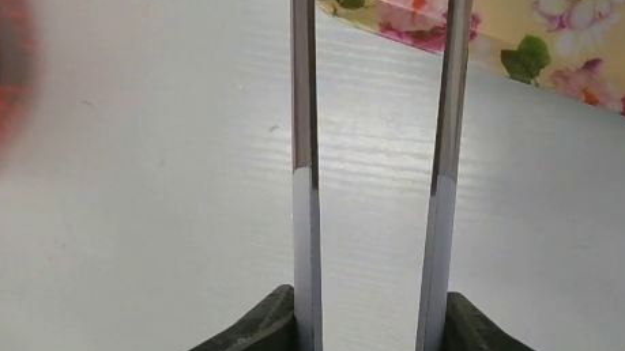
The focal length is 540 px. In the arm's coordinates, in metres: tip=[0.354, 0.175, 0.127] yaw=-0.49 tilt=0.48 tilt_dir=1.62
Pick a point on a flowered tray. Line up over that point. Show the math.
Flowered tray: at (599, 6)
Spot straight below the gripper: (434, 170)
Error right in the picture ≈ 0.059 m
Error up in the picture ≈ 0.070 m
Picture right, in the arm's axes = (cos(yaw), sin(yaw)) = (cos(-0.49), sin(-0.49)) = (0.882, -0.471)
Picture up, in the arm's axes = (-sin(yaw), cos(yaw)) = (0.471, 0.882)
Move = error right · picture right + error up · picture up = 0.059 · (0.882, -0.471) + 0.070 · (0.471, 0.882) = (0.085, 0.034) m
Target = tip + move = (0.354, 0.175) + (0.085, 0.034) = (0.439, 0.209) m
Distance to move = √(0.085² + 0.034²) = 0.092 m
Lined up to begin with (within 0.02 m)? 0.092 ≥ 0.02, so no
